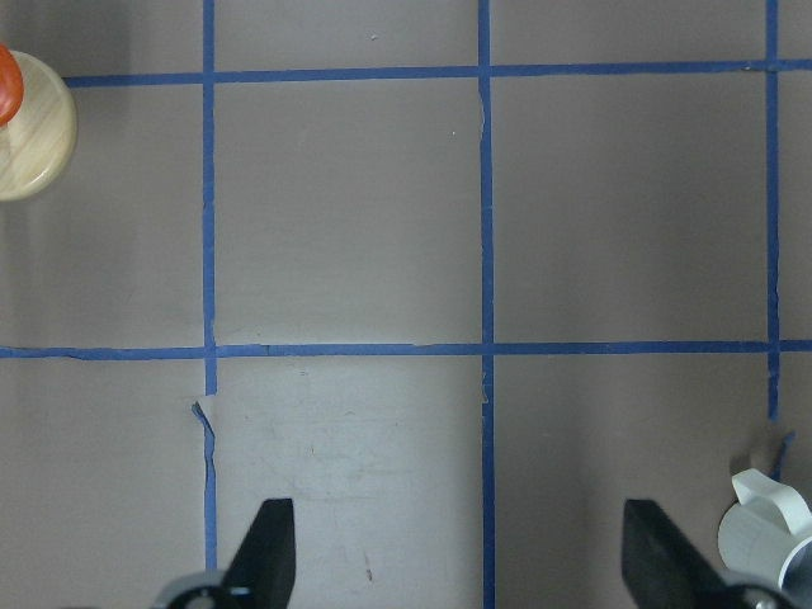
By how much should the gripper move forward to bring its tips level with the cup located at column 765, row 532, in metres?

0.262 m.

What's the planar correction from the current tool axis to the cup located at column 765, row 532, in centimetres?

Right 24.9 cm / down 14.0 cm.

